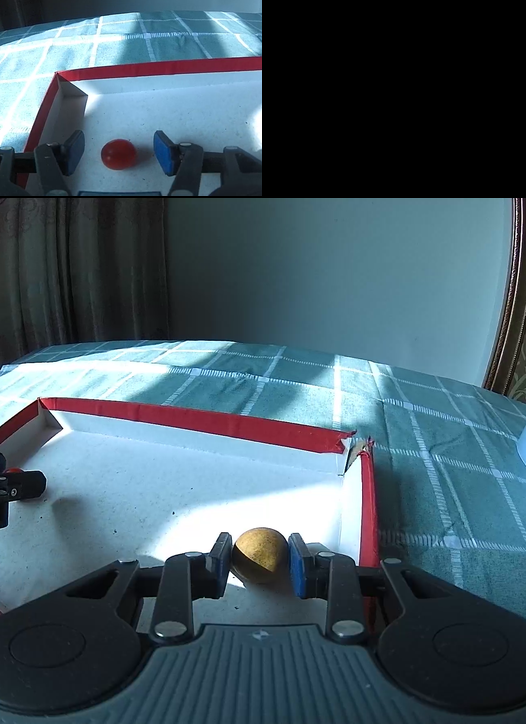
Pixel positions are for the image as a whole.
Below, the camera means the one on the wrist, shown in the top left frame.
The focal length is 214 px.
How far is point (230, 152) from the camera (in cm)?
8.7
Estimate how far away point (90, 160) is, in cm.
17.3
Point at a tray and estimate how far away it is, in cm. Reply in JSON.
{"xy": [183, 66], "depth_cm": 23.6}
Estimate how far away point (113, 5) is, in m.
1.058
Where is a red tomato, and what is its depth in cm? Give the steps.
Position in the image: (118, 155)
Endpoints: (100, 154), (137, 154)
Size in pixels = 137 − 100 = 37 px
True size ≈ 2.9 cm
Distance from the camera = focal length × true size / size in pixels = 214 × 2.9 / 37 = 16.8 cm
